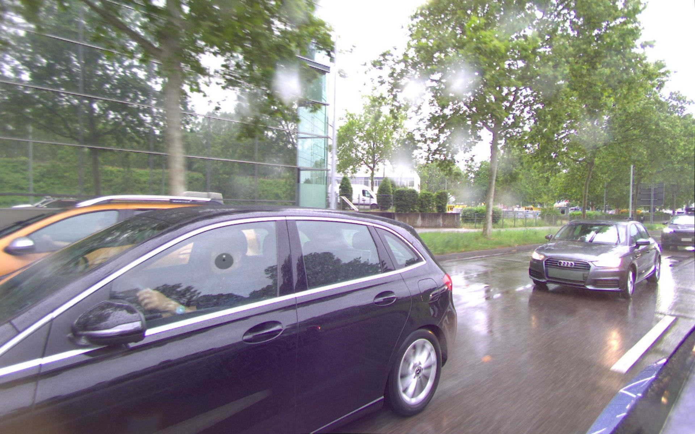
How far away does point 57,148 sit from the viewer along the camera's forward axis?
13969 millimetres

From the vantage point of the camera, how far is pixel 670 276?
8.56 meters

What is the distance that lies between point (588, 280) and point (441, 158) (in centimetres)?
1522

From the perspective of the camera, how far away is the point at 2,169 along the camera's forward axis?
13011mm

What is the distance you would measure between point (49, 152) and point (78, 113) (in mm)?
1807

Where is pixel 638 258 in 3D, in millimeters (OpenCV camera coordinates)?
(5380, 798, 6533)

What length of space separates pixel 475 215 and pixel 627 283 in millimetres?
29531

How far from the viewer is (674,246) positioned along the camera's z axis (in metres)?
16.0

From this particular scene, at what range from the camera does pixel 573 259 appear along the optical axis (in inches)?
262

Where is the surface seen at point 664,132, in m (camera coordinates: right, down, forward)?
(21.50, -5.16, 24.01)

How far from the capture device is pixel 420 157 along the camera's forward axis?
1940 centimetres

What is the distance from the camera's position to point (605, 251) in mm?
6541

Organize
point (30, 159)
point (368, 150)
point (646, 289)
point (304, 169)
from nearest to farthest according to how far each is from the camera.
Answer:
1. point (646, 289)
2. point (30, 159)
3. point (304, 169)
4. point (368, 150)

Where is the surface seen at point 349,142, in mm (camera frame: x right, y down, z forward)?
(759, -7416, 39381)

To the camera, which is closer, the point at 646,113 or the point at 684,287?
the point at 684,287

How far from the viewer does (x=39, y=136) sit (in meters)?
13.6

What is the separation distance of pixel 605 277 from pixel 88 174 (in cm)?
1735

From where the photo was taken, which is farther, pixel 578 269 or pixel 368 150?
pixel 368 150

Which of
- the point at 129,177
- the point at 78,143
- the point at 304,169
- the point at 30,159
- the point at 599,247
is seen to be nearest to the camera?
the point at 599,247

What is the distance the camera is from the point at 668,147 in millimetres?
23360

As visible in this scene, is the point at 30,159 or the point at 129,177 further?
the point at 129,177

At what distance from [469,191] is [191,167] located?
40172 millimetres

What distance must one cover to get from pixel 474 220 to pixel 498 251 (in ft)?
69.6
